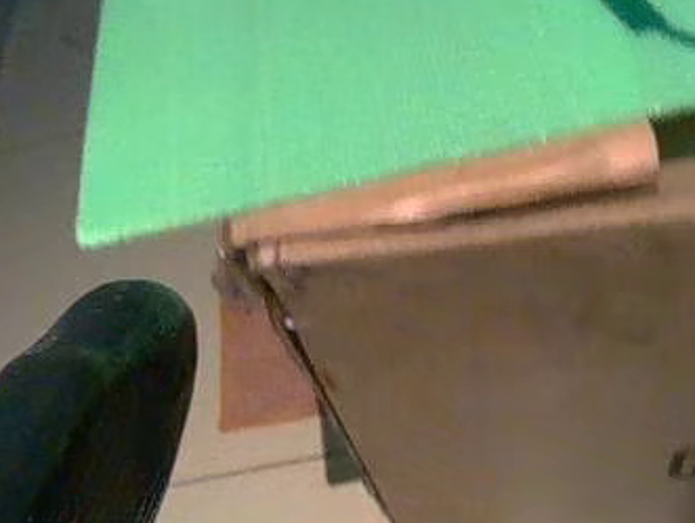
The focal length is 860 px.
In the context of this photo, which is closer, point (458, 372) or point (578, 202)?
point (578, 202)

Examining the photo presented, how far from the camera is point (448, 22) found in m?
0.347

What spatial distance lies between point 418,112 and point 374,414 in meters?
0.167

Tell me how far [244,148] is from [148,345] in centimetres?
24.8

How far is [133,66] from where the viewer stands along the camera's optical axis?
1.234ft

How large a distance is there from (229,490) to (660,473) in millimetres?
437

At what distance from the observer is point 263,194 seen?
31.4 centimetres

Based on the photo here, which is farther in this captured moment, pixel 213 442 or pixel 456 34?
pixel 213 442

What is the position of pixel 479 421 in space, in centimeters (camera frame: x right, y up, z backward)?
(6.7, -8.1, -42.7)

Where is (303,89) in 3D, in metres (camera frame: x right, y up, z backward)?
(-0.018, 0.068, -0.341)

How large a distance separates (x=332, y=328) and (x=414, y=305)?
3.8 centimetres

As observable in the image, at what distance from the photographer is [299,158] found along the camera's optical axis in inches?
12.58

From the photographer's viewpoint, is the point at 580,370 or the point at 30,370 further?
the point at 580,370

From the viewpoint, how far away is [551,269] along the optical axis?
31.5 centimetres

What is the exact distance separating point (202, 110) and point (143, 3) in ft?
0.294

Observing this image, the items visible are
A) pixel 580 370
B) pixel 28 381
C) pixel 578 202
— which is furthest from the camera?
pixel 580 370

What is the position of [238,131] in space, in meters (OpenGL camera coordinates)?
(-0.043, 0.050, -0.336)

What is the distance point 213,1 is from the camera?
1.282ft

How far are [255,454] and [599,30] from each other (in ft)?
1.959

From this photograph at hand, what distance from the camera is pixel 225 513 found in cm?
79.5

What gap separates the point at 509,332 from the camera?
35.3 cm

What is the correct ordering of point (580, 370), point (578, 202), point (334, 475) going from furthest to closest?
point (334, 475) → point (580, 370) → point (578, 202)

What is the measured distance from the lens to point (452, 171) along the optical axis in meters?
0.304
